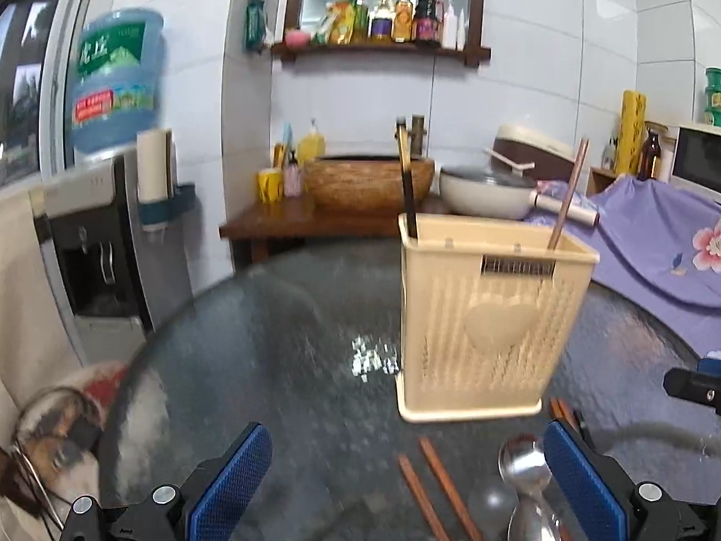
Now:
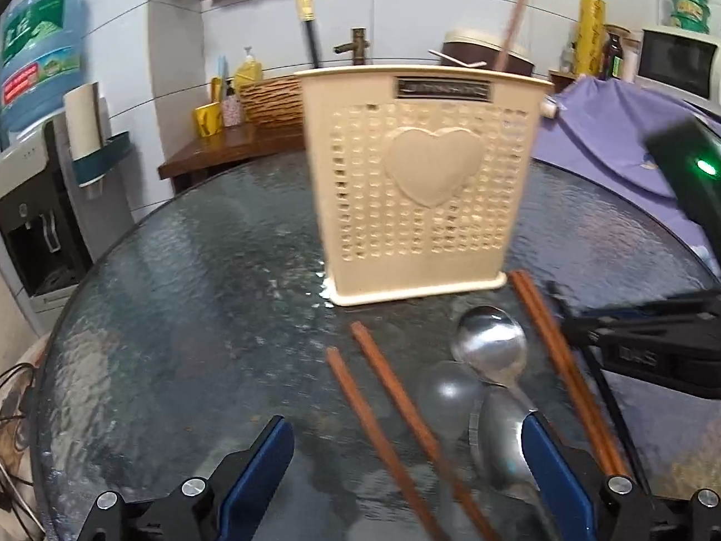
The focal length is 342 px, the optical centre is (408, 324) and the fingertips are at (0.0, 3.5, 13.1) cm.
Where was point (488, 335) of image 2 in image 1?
[525, 461]
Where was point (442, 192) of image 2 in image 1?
[503, 345]
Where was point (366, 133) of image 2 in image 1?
[453, 300]
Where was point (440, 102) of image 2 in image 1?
[513, 277]
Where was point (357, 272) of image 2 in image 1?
[428, 398]
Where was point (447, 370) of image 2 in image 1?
[493, 483]
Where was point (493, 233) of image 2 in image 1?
[538, 371]
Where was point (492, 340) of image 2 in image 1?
[528, 465]
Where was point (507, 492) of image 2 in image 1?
out of view
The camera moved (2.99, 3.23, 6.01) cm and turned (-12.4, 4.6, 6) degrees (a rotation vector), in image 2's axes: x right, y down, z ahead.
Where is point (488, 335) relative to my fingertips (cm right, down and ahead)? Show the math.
Same point in image 1: (525, 461)
Lens distortion: too large to triangulate
Depth ≈ 18.7 cm
Right of the camera ≈ 4.5 cm
Down from the camera ≈ 0.7 cm
Offset = (right, down, depth) − fingertips = (4.5, 0.7, 18.7) − (0.0, 3.5, 13.1) = (4.5, -2.8, 5.6) cm
Is that point where the fingertips would close? no
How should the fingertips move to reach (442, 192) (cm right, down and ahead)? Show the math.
Same point in image 1: (503, 345)
Lens distortion: too large to triangulate
Depth ≈ 18.9 cm
Right of the camera ≈ 2.0 cm
Down from the camera ≈ -7.7 cm
Offset = (right, down, depth) − fingertips = (2.0, -7.7, 18.9) − (0.0, 3.5, 13.1) = (2.0, -11.2, 5.8) cm
Is that point where the fingertips would close? no
